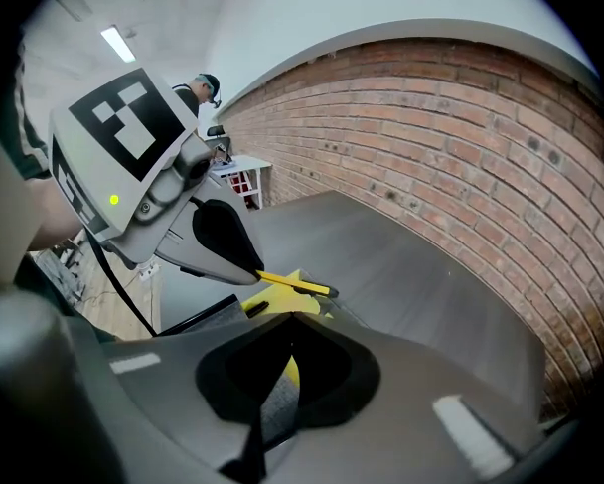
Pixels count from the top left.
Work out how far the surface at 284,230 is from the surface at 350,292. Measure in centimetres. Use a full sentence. The direct distance between the surface at 284,230 and the surface at 350,292 works out to 27.5 centimetres.
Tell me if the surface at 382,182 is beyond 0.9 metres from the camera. No
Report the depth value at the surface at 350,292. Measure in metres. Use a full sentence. From the viewpoint of this photo, the surface at 350,292 is 0.319 metres away.
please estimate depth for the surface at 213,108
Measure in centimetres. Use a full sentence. From the lens, the surface at 213,108 is about 213.0 centimetres away.
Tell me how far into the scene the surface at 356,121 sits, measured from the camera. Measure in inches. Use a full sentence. From where the picture was taken, the surface at 356,121 is about 20.2 inches away.
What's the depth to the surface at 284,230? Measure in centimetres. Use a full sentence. The estimated depth of the surface at 284,230 from the camera is 48.1 centimetres.
